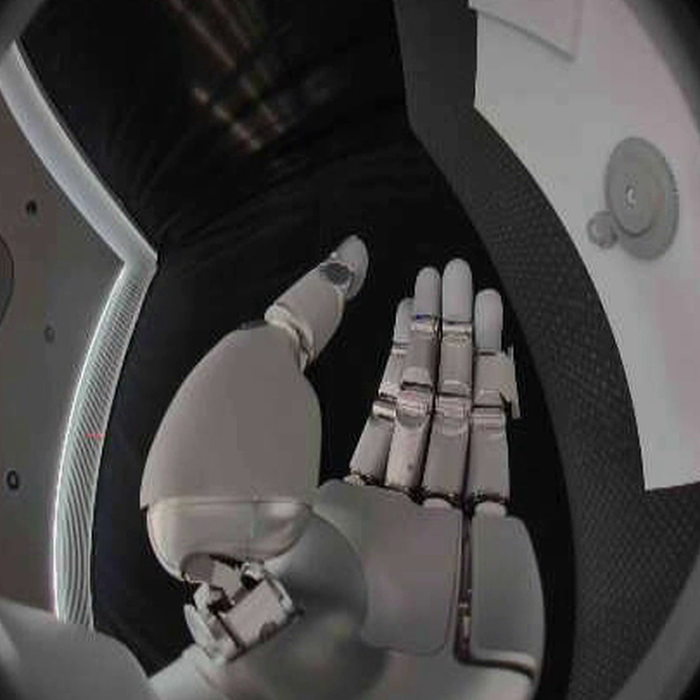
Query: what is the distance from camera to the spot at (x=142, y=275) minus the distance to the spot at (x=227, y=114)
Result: ~50.3 cm.
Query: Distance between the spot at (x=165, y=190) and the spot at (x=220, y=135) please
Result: ~56.6 cm.
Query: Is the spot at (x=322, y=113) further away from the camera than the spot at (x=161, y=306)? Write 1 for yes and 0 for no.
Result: 0
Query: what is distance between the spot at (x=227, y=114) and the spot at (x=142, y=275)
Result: ~123.6 cm.
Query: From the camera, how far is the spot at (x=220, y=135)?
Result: ~96.0 cm.
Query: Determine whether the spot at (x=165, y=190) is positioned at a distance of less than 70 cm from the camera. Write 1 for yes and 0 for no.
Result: 0
